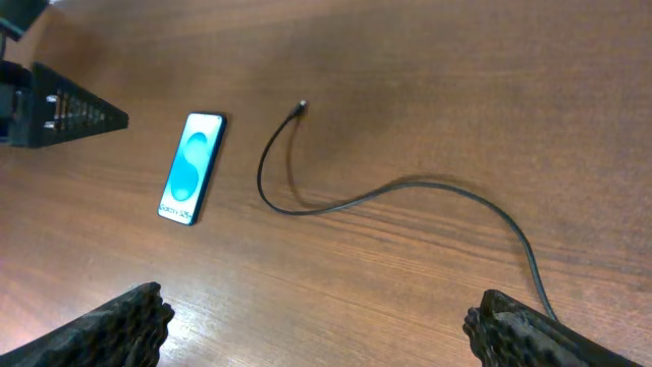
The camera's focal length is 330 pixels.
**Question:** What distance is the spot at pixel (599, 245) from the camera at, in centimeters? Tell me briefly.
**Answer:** Approximately 26.1 cm.

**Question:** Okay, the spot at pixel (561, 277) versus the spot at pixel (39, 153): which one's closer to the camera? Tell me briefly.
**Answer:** That's the spot at pixel (561, 277).

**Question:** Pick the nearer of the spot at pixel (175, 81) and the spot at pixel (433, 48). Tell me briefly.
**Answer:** The spot at pixel (433, 48) is in front.

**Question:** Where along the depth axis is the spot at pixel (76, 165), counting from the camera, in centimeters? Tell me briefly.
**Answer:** About 61.4 cm.

